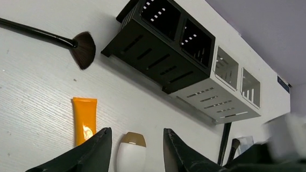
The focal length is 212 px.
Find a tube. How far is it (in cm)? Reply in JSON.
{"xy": [84, 120], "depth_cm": 37.7}
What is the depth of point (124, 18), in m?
0.47
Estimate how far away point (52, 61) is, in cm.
38.0
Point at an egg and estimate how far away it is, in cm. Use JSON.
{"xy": [129, 158], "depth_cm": 40.3}
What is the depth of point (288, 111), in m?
0.90
